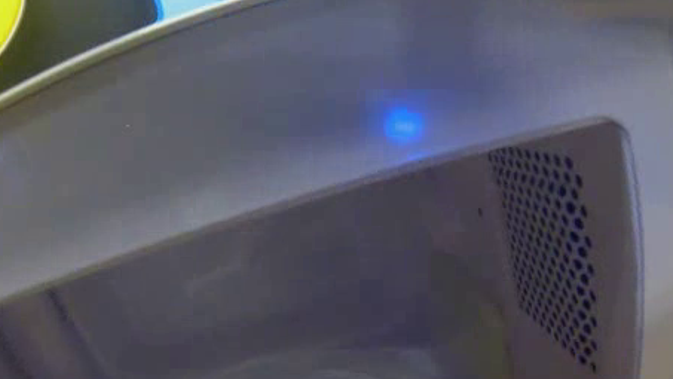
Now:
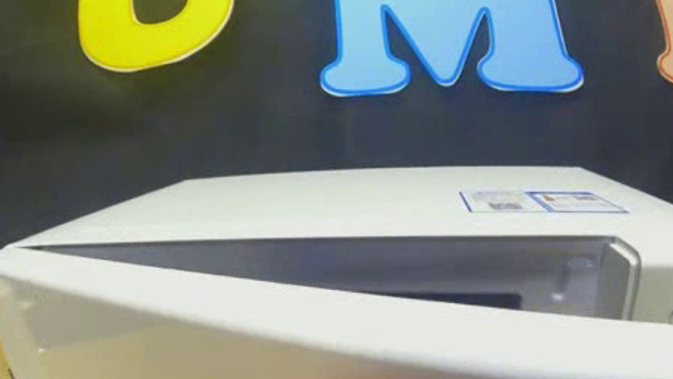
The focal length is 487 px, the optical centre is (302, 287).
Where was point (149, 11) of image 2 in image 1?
out of view
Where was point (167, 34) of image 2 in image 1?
out of view
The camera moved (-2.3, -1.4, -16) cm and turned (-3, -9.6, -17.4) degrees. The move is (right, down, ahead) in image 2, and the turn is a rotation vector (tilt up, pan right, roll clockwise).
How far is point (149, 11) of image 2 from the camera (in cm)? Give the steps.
Same point in image 1: out of view, so can't triangulate
Estimated depth ≈ 58.0 cm
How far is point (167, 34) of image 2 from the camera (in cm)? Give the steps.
Same point in image 1: out of view, so can't triangulate
Estimated depth ≈ 58.7 cm
